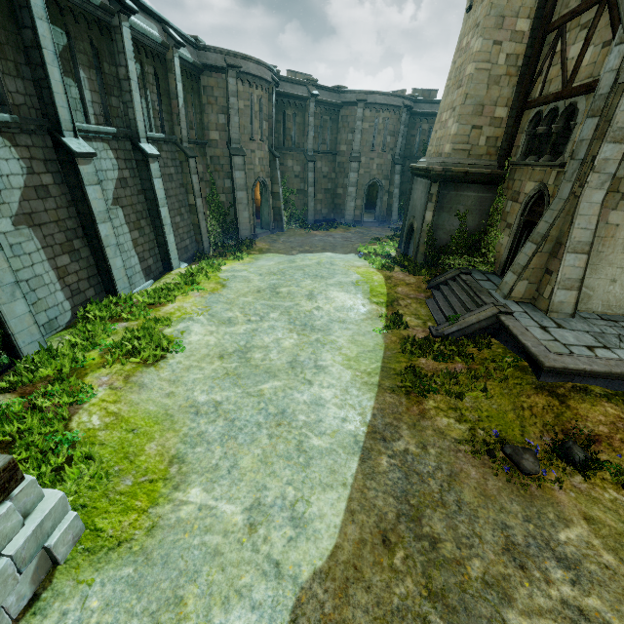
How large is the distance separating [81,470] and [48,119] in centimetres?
939

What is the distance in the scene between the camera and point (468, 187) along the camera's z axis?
14.2 meters

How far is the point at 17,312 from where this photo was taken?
7.59 meters

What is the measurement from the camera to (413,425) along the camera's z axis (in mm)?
7180

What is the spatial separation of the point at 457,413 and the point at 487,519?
2446 millimetres

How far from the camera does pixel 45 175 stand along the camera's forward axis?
8766 millimetres

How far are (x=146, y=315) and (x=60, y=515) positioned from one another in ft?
22.1

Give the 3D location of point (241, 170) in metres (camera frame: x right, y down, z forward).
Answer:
(-4.44, -8.91, 19.59)

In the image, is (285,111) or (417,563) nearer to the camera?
(417,563)

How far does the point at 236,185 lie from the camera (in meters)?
19.7

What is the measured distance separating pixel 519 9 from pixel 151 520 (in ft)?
63.8

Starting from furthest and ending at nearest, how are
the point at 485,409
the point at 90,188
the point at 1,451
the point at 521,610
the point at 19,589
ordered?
the point at 90,188, the point at 485,409, the point at 1,451, the point at 521,610, the point at 19,589

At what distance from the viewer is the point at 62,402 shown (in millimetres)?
6355

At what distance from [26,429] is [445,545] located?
7438 millimetres

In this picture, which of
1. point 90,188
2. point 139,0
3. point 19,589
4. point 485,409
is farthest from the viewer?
point 139,0

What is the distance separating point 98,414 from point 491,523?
7.75m

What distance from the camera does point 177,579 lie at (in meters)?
4.31

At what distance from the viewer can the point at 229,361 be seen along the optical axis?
8.83 meters

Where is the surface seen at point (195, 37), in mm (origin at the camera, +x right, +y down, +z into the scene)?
(-5987, -14102, 16031)

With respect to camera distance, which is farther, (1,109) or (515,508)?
(1,109)

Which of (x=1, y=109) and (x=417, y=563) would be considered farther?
(x=1, y=109)

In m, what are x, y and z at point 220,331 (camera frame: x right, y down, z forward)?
(-2.88, 0.63, 9.87)

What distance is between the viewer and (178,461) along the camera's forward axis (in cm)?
593
